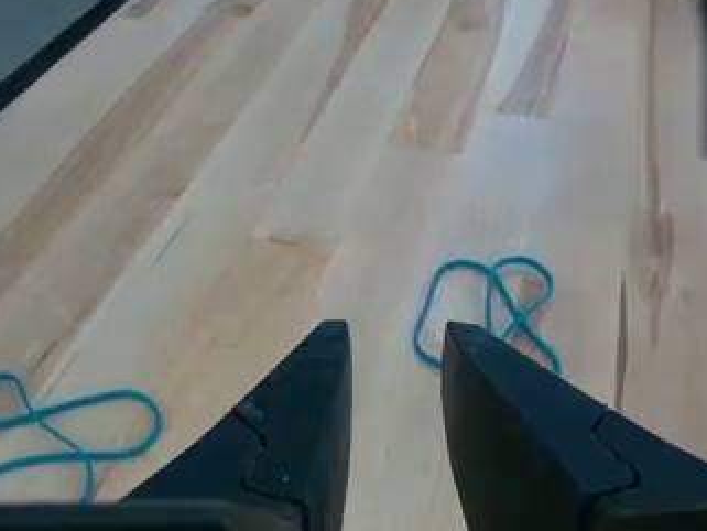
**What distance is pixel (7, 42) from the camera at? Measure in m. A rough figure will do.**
2.23 metres

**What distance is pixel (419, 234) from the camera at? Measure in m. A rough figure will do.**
0.35 metres

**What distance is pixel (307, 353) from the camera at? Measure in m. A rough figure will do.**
0.09 metres

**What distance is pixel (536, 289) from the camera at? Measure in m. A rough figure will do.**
0.33 metres

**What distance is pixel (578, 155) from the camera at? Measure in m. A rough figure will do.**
0.40 metres

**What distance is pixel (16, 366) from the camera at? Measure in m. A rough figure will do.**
0.30 metres

